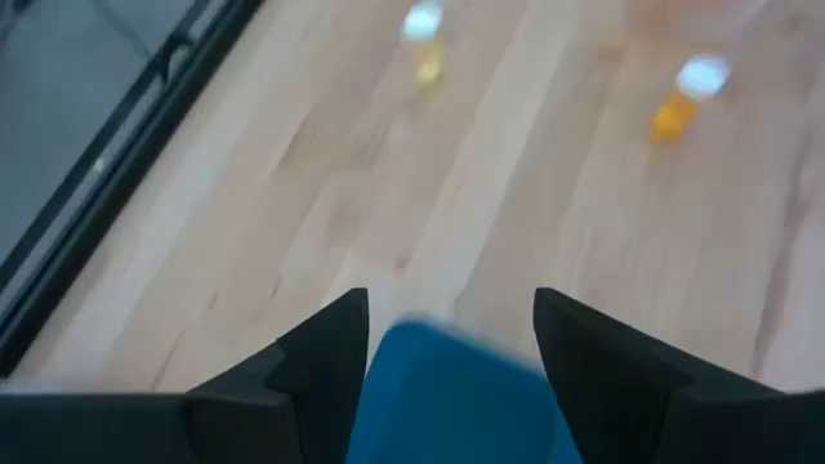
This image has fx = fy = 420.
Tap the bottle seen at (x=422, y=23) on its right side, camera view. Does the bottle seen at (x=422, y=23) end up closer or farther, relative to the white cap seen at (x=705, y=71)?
farther
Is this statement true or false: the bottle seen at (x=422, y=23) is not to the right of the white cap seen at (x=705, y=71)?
true
